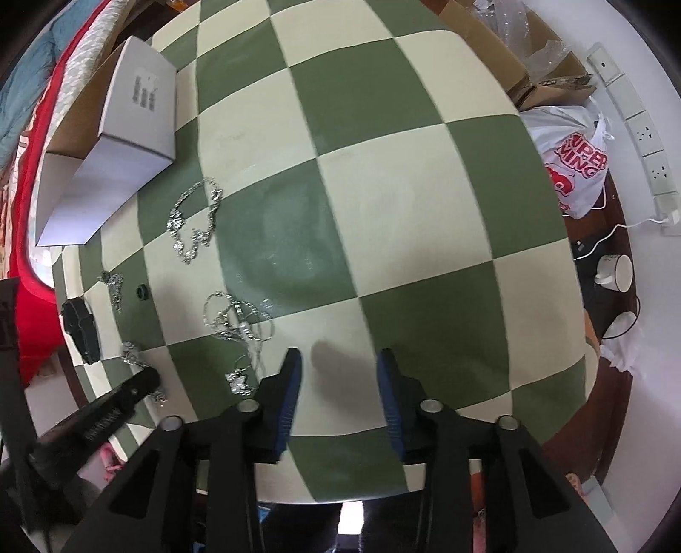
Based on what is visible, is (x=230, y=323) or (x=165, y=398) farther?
(x=165, y=398)

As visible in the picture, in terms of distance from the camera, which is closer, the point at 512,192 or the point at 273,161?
the point at 512,192

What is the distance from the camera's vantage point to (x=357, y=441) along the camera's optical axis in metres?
0.146

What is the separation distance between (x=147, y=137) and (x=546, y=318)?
0.909 feet

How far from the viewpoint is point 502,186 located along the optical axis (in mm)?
115

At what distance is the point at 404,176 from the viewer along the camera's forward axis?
4.92 inches

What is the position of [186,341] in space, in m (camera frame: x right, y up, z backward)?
(-0.110, -0.038, -0.164)

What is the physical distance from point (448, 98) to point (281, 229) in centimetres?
12.7

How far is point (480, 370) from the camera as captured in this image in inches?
5.02

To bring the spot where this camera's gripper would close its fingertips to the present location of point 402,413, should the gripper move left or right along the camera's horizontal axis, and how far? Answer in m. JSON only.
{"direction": "right", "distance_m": 0.020}

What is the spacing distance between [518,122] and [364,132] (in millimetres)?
97

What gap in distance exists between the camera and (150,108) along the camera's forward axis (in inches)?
4.66

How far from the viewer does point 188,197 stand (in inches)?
5.95

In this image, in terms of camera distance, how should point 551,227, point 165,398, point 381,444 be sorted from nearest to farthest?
point 551,227 < point 381,444 < point 165,398

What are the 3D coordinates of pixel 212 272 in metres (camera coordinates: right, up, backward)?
(-0.080, 0.011, -0.153)

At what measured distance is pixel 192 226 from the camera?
0.152 m

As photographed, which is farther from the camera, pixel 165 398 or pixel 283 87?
pixel 165 398

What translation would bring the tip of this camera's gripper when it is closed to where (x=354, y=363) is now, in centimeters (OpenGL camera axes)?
(0.8, -0.4, -1.2)

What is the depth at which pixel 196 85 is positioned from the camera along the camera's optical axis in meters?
0.142

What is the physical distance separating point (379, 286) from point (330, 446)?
109 mm

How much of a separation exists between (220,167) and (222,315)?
0.096 m

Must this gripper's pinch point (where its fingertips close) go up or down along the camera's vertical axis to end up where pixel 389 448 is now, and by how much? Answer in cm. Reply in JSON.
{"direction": "down", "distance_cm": 6.5}

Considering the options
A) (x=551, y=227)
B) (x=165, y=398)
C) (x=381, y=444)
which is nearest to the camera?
(x=551, y=227)

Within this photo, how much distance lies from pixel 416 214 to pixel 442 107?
0.229ft

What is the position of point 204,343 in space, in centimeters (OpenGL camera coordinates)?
(-9.2, -3.7, -16.0)

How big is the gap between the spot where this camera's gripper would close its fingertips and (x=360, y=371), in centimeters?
1.8

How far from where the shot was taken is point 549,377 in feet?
0.388
